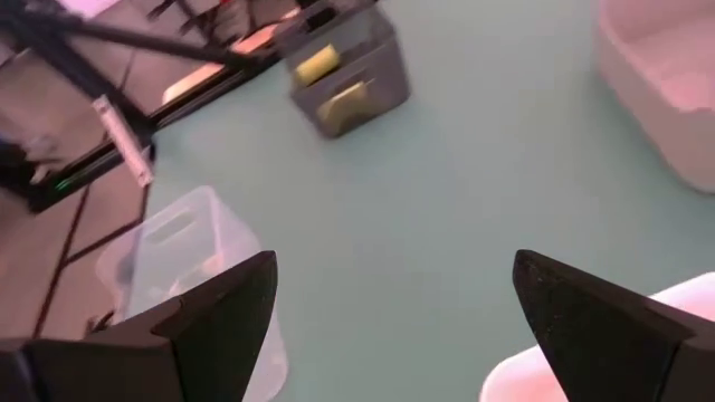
Operator: Which is further into the scene, point [140, 111] or point [423, 327]?
Robot: point [140, 111]
Operator: Which one is closer to the lens, point [461, 334] or point [112, 276], in this image?
Robot: point [461, 334]
Operator: So how far away from us is point [409, 68] in this picture, in centimeters? Digits only.
Robot: 45.1
Operator: Find the distance between point [523, 109] and the camera. (Unit: centimeters) Digits only.
Robot: 34.4
Operator: Distance of point [217, 305] from the lens, in centimeters? Digits only.
Robot: 7.1
